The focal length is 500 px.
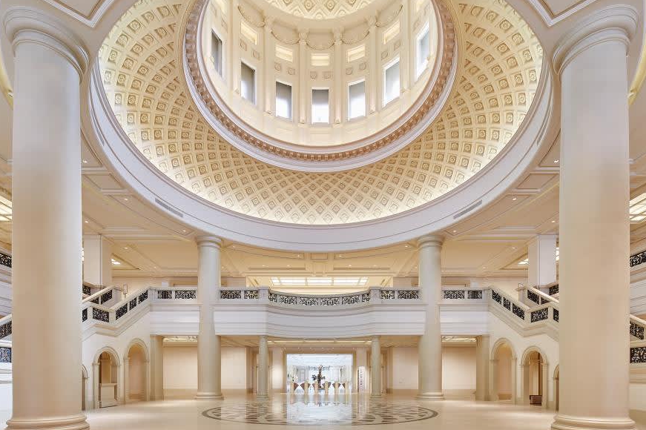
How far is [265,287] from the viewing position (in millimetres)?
19384

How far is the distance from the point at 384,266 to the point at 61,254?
18896mm

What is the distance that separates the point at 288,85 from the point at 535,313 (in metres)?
12.8

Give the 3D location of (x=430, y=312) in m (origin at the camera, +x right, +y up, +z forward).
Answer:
(3.94, -3.57, 18.43)

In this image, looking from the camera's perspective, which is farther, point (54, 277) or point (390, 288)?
point (390, 288)

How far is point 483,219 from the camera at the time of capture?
17.0 metres

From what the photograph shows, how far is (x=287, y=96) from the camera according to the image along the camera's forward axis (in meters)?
21.0

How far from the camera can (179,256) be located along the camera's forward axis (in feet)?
76.5

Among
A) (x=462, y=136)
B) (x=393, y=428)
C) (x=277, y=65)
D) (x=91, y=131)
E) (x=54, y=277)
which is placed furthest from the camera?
(x=277, y=65)

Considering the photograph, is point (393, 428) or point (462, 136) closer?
point (393, 428)

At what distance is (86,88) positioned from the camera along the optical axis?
952 cm

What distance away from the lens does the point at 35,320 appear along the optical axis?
6.75m

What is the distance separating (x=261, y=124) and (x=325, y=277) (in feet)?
35.2

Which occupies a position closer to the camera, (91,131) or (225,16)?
(91,131)

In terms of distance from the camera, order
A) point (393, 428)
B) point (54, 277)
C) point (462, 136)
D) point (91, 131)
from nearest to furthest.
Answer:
point (54, 277)
point (393, 428)
point (91, 131)
point (462, 136)

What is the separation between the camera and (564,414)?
6.89 metres

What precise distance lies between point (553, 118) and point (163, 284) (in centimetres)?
1492

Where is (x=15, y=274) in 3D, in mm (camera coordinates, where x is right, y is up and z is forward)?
(-4195, -813, 6835)

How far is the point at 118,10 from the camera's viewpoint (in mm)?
7416

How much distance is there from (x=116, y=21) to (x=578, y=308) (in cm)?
791

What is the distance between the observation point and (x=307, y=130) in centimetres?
2073

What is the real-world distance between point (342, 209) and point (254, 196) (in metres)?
3.74

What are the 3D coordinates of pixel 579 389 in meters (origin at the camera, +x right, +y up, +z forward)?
(3.40, -2.32, 6.67)
